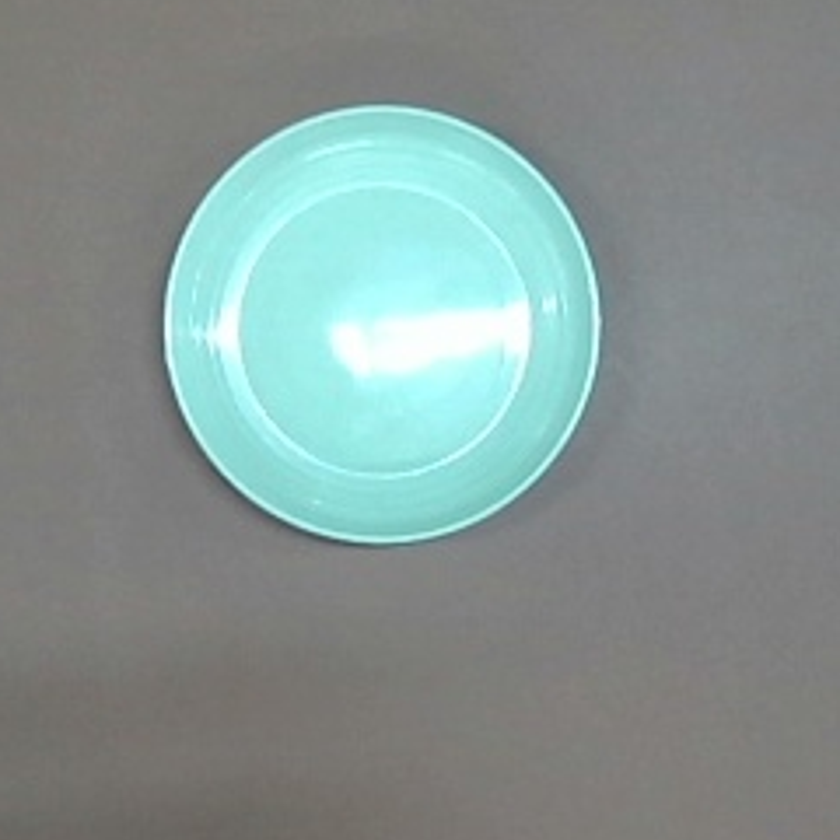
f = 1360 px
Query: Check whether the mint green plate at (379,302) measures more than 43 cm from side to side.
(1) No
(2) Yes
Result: 1
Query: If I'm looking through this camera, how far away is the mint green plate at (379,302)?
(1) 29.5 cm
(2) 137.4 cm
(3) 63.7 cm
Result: 3
